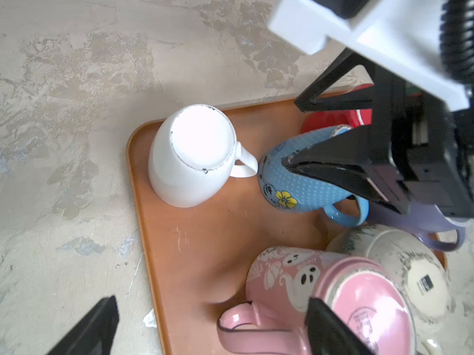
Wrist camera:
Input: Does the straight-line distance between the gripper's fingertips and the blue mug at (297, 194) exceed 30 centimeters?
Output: No
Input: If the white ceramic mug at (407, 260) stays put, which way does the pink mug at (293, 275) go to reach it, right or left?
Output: Right
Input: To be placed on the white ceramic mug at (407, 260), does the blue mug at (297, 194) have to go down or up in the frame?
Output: Down
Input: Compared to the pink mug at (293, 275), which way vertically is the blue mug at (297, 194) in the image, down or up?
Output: Up
